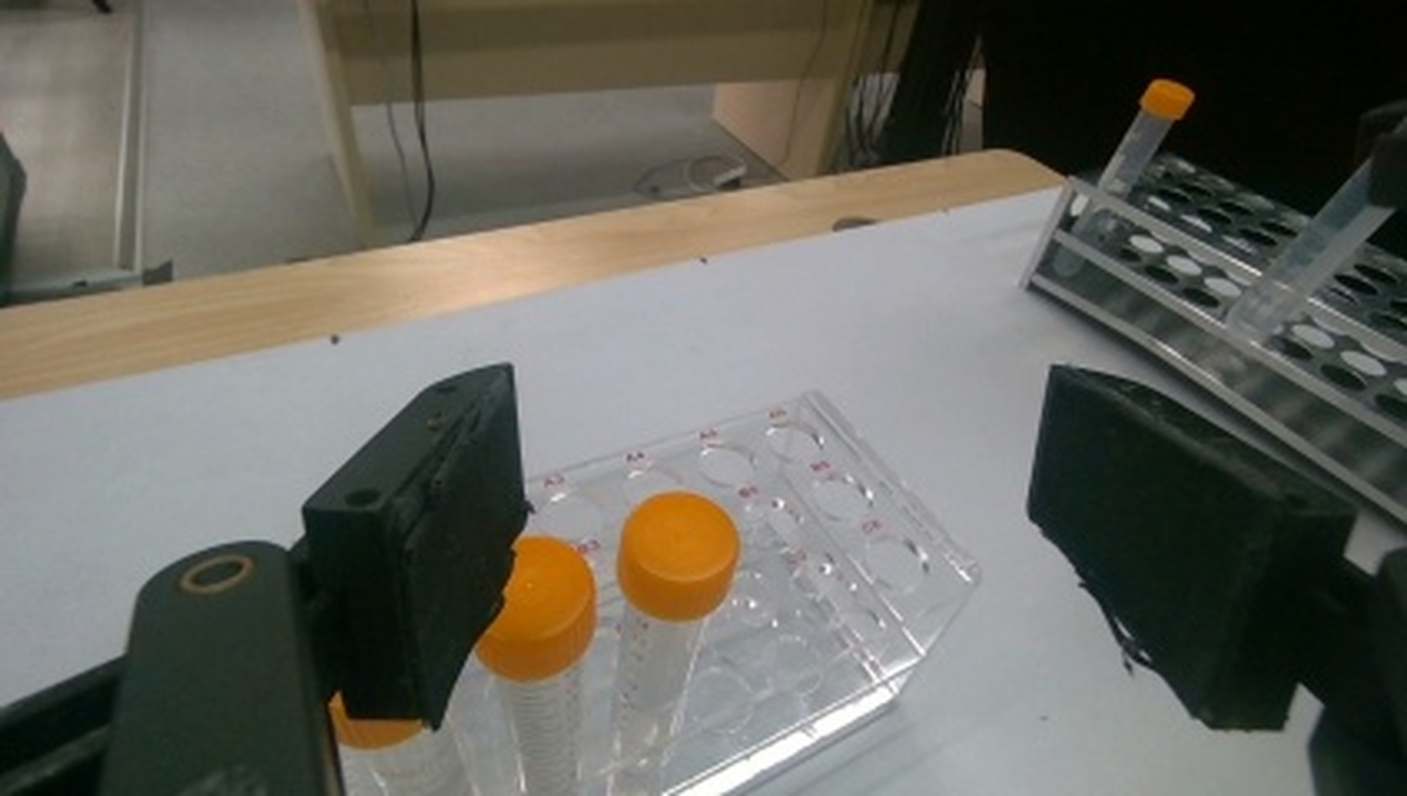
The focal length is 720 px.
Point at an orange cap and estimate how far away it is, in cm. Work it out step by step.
Location: (675, 562)
Opposite edges: (678, 492), (678, 618)
Size in pixels = 618 - 492 = 126 px
Physical size ~ 2.2 cm
Distance from the camera = focal length * physical size / size in pixels = 720 * 2.2 / 126 = 12.6 cm
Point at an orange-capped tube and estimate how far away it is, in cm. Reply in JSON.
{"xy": [535, 641], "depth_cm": 10.9}
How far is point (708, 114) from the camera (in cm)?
244.2
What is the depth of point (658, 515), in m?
0.128
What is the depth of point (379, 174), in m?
1.762
